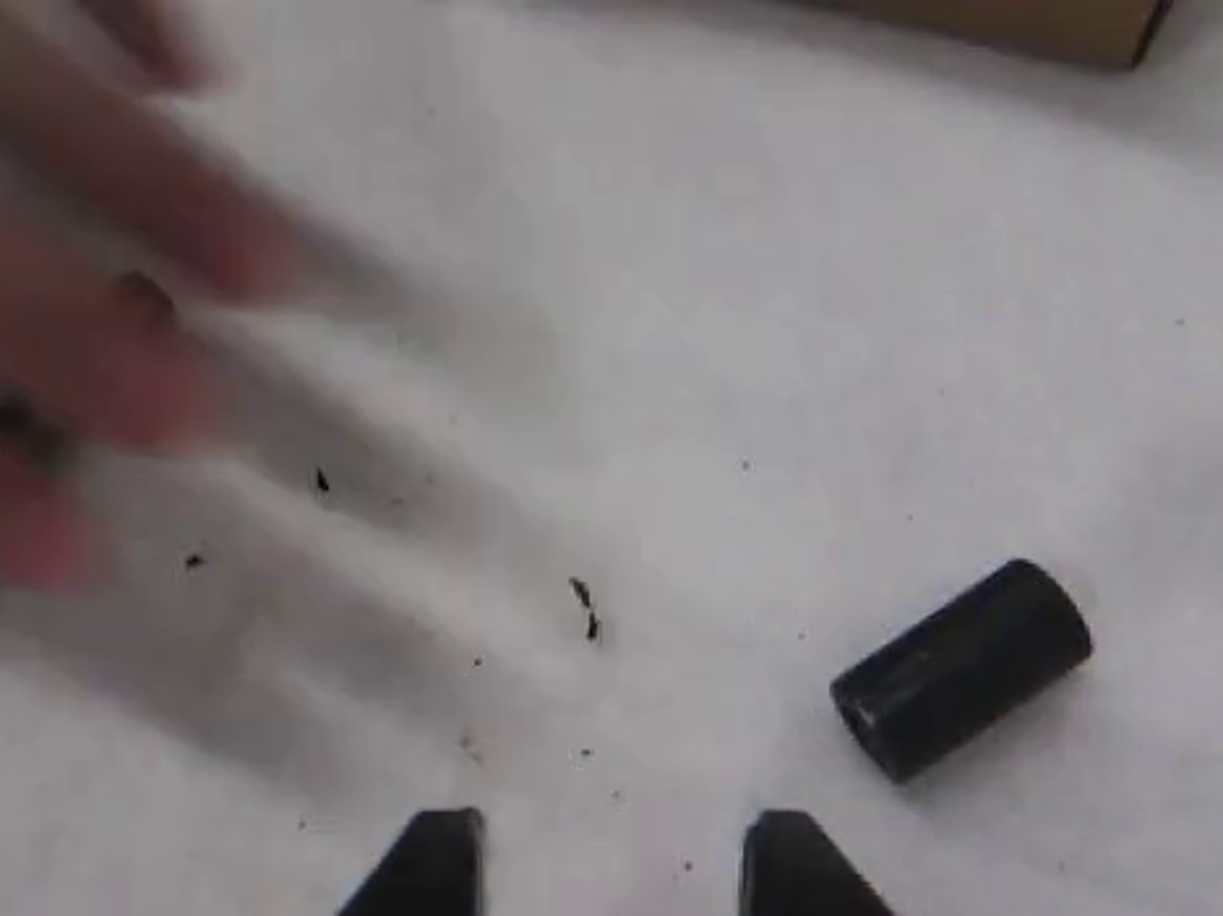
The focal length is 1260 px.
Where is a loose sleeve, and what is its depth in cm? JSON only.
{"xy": [960, 666], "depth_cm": 17.5}
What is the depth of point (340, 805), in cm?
19.1
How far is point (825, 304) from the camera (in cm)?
19.9
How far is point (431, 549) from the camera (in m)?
0.198
